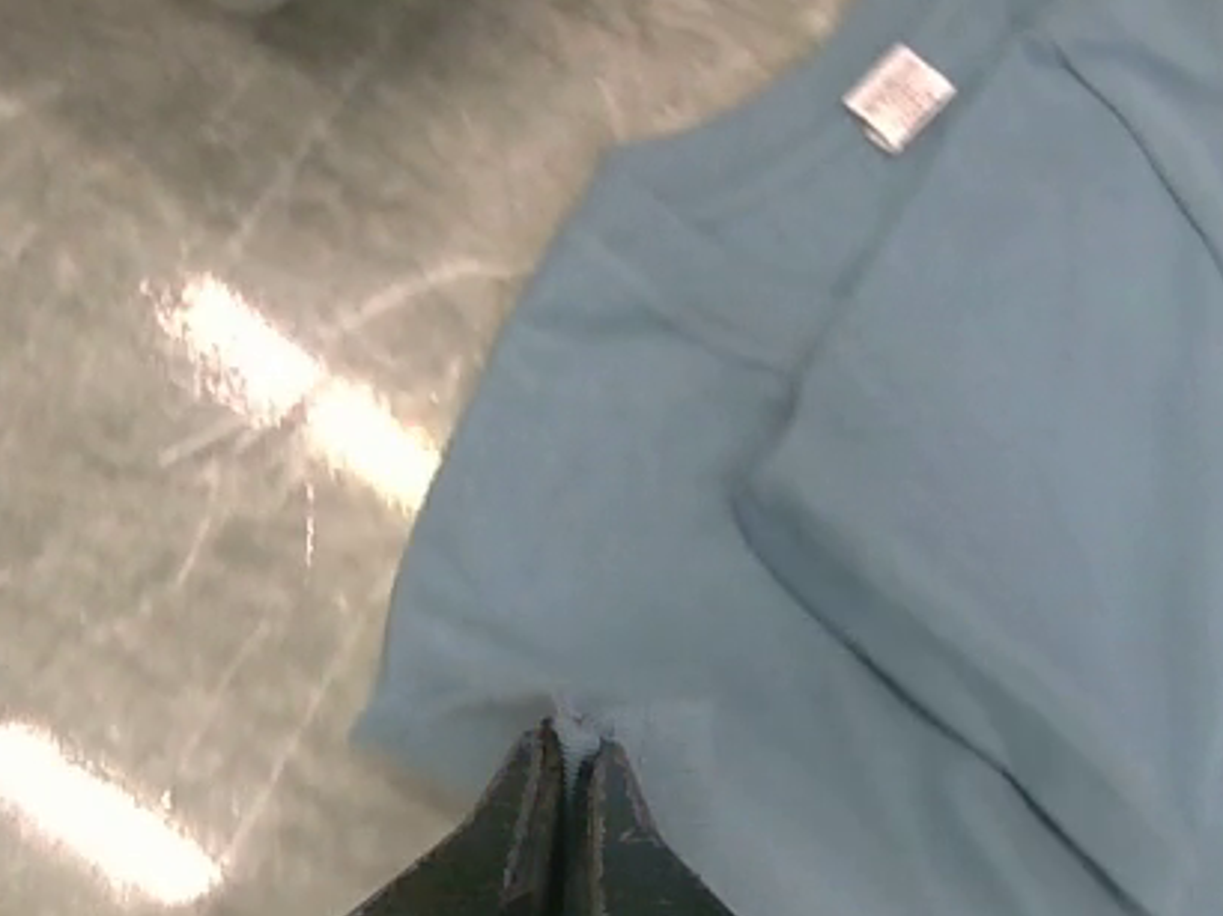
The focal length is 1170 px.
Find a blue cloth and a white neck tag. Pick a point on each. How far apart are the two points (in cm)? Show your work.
Blue cloth: pixel (1036, 514), depth ≈ 35.3 cm
White neck tag: pixel (905, 93), depth ≈ 34.7 cm
Offset across the image ≈ 13.2 cm
Depth offset = 35.3 − 34.7 = 0.6 cm
Distance = √(offset across the image² + depth offset²) = √(13.2² + 0.6²) = 13.2 cm
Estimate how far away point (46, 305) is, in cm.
30.4
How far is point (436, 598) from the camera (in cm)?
32.1
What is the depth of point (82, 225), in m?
0.31
